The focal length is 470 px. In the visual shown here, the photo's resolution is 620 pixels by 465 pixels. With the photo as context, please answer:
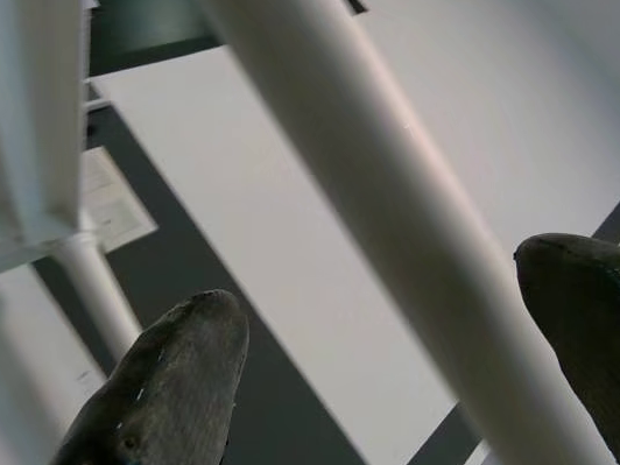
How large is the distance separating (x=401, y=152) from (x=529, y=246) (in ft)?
0.098

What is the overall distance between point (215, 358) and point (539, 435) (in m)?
0.066

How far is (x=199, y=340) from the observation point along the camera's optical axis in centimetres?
7.8

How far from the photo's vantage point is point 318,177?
0.097 m

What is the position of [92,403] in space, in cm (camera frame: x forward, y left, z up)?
(6.6, 2.9, -2.3)

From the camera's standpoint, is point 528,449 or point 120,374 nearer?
point 120,374

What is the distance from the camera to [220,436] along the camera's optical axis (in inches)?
3.36

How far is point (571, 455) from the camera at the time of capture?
0.091 metres

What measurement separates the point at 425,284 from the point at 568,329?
27mm

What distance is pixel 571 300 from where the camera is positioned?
7.8 cm

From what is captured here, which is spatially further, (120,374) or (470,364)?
(470,364)

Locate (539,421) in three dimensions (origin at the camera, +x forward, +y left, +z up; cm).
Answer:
(9.3, -4.6, -3.8)

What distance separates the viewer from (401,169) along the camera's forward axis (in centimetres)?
9.0

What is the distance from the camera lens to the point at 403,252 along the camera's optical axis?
0.307 ft

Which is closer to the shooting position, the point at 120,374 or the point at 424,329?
the point at 120,374

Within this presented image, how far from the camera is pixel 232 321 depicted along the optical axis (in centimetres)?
9.3

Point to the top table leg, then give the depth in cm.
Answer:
[406, 242], 9.3 cm
